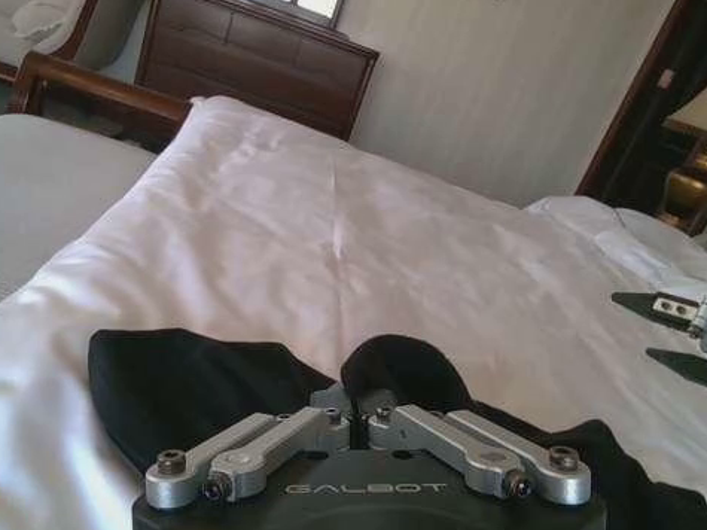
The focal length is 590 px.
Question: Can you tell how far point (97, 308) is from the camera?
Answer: 0.47 metres.

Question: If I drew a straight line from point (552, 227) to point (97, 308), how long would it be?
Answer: 1.37 metres.

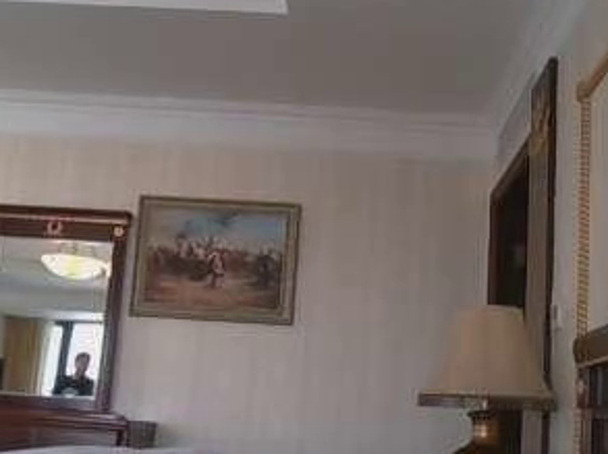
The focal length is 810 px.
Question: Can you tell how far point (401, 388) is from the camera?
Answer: 3.78 metres.

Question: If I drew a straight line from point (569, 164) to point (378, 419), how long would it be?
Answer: 1.65 metres.

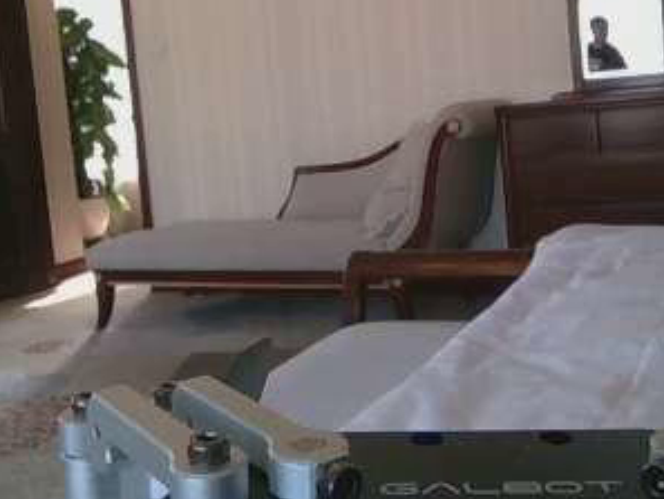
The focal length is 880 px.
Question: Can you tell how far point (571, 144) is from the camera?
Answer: 3.27 metres.

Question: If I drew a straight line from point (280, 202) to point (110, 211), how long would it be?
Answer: 2.10 metres.

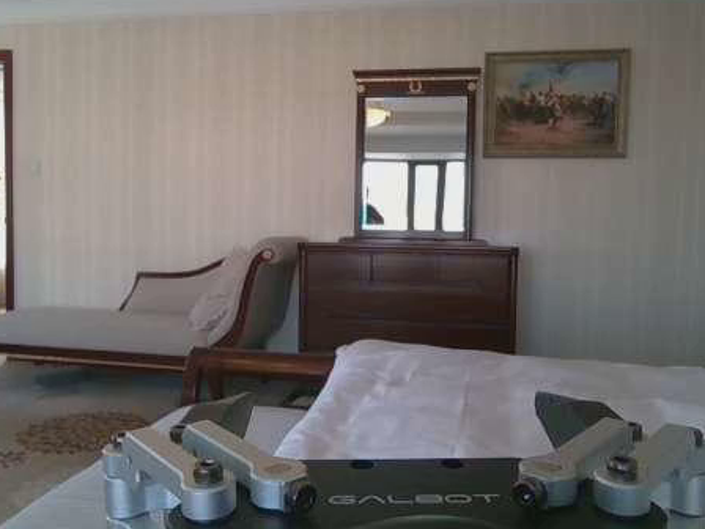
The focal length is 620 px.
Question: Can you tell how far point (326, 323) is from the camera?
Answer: 3.33 metres.

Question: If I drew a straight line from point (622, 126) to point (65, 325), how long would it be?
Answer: 3.29 metres.

